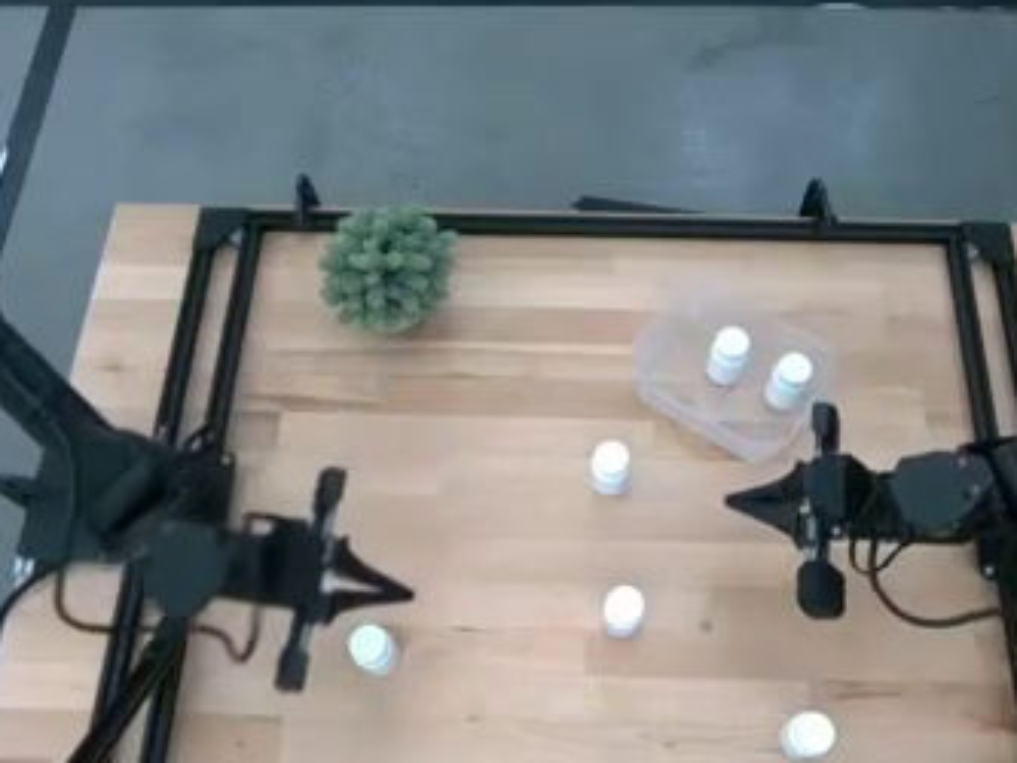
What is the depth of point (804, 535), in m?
0.850
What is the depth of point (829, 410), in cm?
87.2
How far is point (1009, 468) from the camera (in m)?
0.804
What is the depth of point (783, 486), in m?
0.873
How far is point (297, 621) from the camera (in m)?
0.788
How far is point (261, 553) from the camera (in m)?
0.768
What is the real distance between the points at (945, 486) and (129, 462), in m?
0.628
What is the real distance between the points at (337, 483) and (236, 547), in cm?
9.2
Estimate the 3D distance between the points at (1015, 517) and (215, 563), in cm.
62.4
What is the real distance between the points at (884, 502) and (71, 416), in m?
0.659
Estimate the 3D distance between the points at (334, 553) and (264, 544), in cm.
5.9
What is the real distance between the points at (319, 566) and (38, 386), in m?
0.257
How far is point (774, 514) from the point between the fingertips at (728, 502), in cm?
4.9
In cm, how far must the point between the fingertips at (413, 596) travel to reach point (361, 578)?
5.0
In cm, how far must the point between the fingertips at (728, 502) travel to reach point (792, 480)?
6.7
